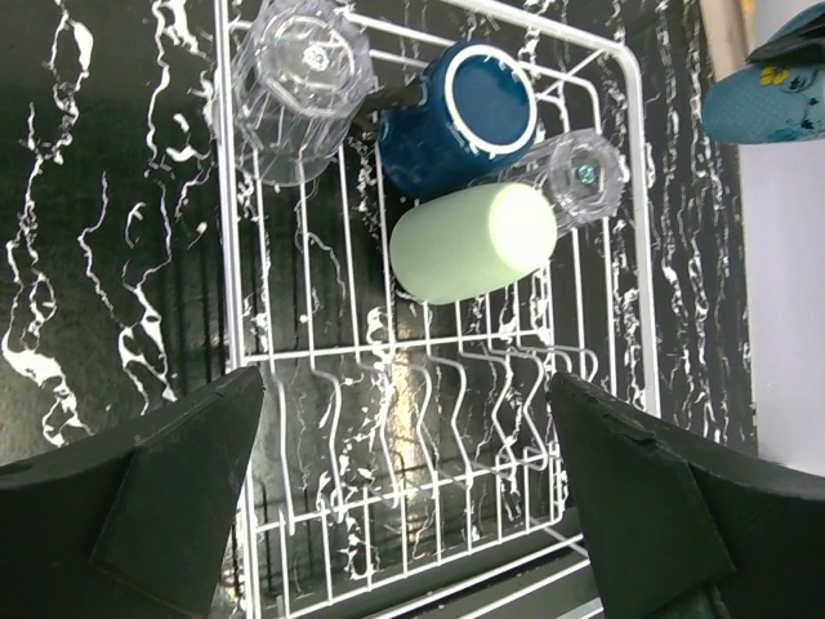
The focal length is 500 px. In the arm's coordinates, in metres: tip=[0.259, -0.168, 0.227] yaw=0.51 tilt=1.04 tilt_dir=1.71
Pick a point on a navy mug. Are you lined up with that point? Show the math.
Navy mug: at (471, 128)
Going straight down, the gripper lands at: (240, 359)
Gap right in the picture ≈ 0.109 m
Gap up in the picture ≈ 0.145 m
Picture right, in the arm's axes = (cos(yaw), sin(yaw)) = (cos(0.51), sin(0.51)) = (0.873, 0.488)
Picture up, in the arm's axes = (-sin(yaw), cos(yaw)) = (-0.488, 0.873)
Move = gap right × picture right + gap up × picture up = 0.109 × (0.873, 0.488) + 0.145 × (-0.488, 0.873) = (0.024, 0.180) m
New position = tip + move = (0.259, -0.168) + (0.024, 0.180) = (0.283, 0.012) m
Length of the move = √(0.024² + 0.180²) = 0.182 m
Lined up (within 0.02 m)? 0.182 ≥ 0.02, so no
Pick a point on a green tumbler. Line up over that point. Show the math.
Green tumbler: at (462, 245)
Going straight down, the gripper lands at: (240, 359)
Gap right in the picture ≈ 0.105 m
Gap up in the picture ≈ 0.072 m
Picture right, in the arm's axes = (cos(yaw), sin(yaw)) = (cos(0.51), sin(0.51)) = (0.873, 0.488)
Picture up, in the arm's axes = (-sin(yaw), cos(yaw)) = (-0.488, 0.873)
Move = gap right × picture right + gap up × picture up = 0.105 × (0.873, 0.488) + 0.072 × (-0.488, 0.873) = (0.057, 0.114) m
New position = tip + move = (0.259, -0.168) + (0.057, 0.114) = (0.316, -0.054) m
Length of the move = √(0.057² + 0.114²) = 0.127 m
Lined up before the move (within 0.02 m)? 0.127 ≥ 0.02, so no
